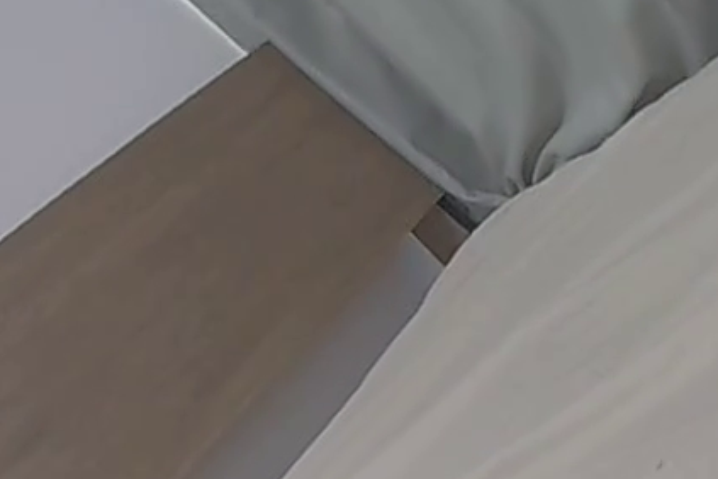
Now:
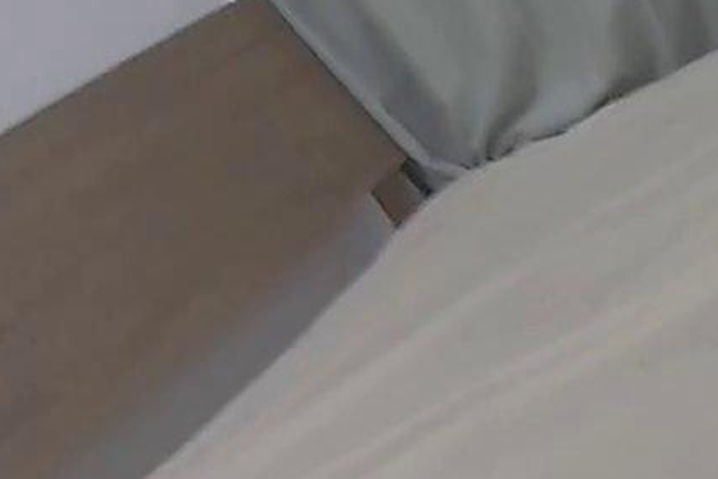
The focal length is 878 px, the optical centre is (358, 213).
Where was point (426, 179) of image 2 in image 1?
[466, 212]
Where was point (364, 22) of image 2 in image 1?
[379, 60]
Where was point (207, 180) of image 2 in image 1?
[239, 244]
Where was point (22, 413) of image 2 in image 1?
out of view
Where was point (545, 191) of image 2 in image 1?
[581, 214]
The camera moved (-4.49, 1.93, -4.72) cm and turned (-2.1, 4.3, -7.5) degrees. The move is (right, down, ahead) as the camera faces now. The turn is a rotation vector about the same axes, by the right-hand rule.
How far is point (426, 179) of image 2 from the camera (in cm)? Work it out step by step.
In image 1: (466, 212)
Lens distortion: small
Without the rotation = (466, 212) rotated by (2.1, -4.3, 7.5) degrees = (401, 190)
Shift in x = 401 - 426 = -25 px
Pixels from centre = 401 - 358 = 43 px
Depth = (focal length · move right - pixels from centre · move ahead) / shift = (878 · (-4.49) - 43 · (-4.72)) / (-25) = (-3942.22 - (-202.96)) / (-25) = -3739.26 / (-25) = 149.6 cm
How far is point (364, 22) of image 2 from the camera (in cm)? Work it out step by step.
In image 1: (379, 60)
Lens distortion: small
Without the rotation = (379, 60) rotated by (2.1, -4.3, 7.5) degrees = (335, 26)
Shift in x = 335 - 364 = -29 px
Pixels from centre = 335 - 358 = -23 px
Depth = (focal length · move right - pixels from centre · move ahead) / shift = (878 · (-4.49) - (-23) · (-4.72)) / (-29) = (-3942.22 - 108.56) / (-29) = -4050.78 / (-29) = 139.7 cm
